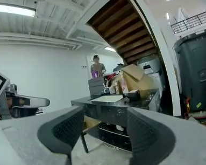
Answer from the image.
Is the camera more than 0.9 meters away from the table at pixel (112, 105)? Answer: no
Give the depth of point (147, 29) relative to the camera. Answer in m. Digits only. Answer: 1.65
Is point (60, 43) or is point (105, 89) the farther one from the camera? Answer: point (60, 43)
Identify whichever of point (133, 81) and point (62, 35) lies farther from the camera. Answer: point (62, 35)
what is distance between point (105, 89) and the table at pixel (112, 105)
Answer in m. Digits only. Answer: 0.57
In three-dimensional space, how far apart are point (92, 24) and point (62, 35) in m? Digits only. Answer: 1.20
how far away is point (91, 81) from the camera in this shot
Answer in m. Digits only. Answer: 1.73
